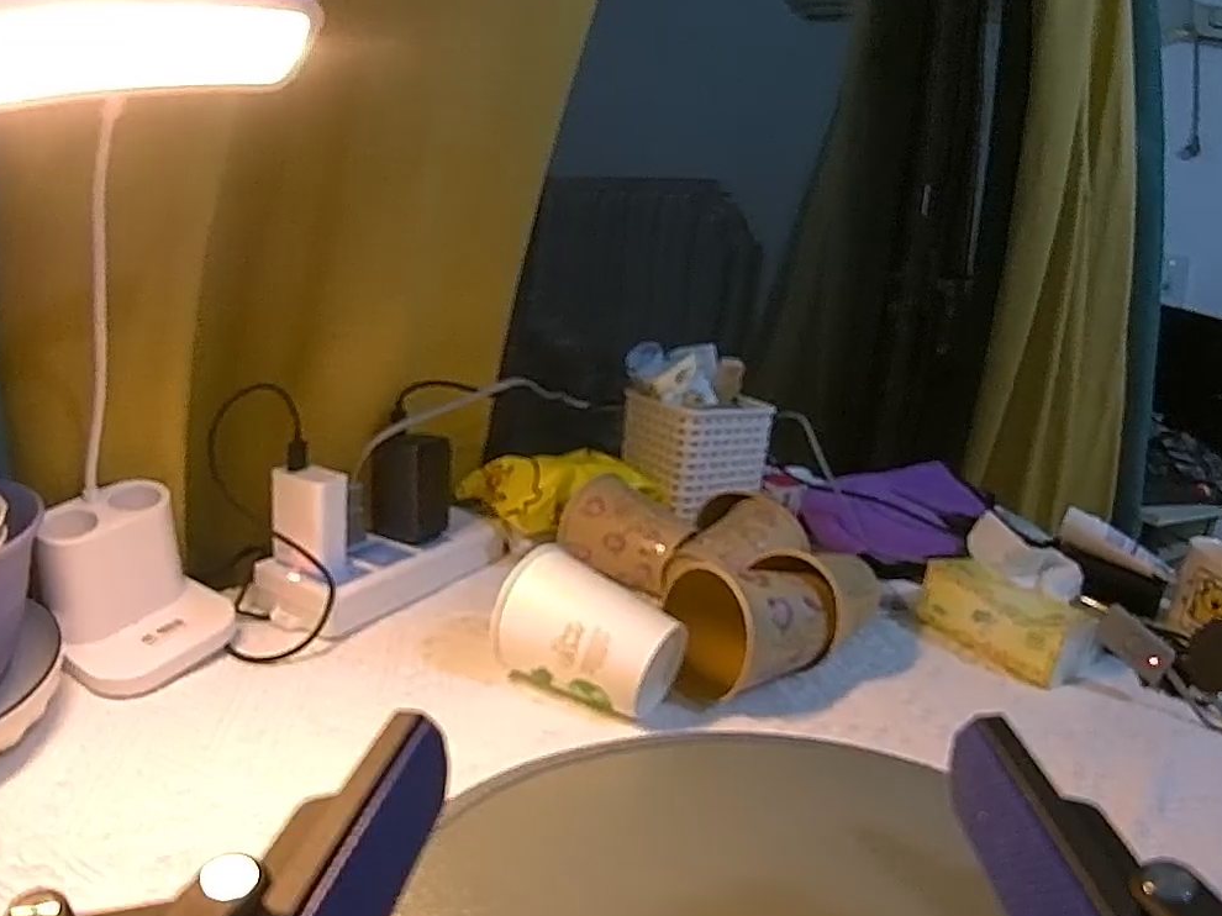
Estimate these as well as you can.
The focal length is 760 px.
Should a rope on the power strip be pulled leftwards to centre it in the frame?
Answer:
no
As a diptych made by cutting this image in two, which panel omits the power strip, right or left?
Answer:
right
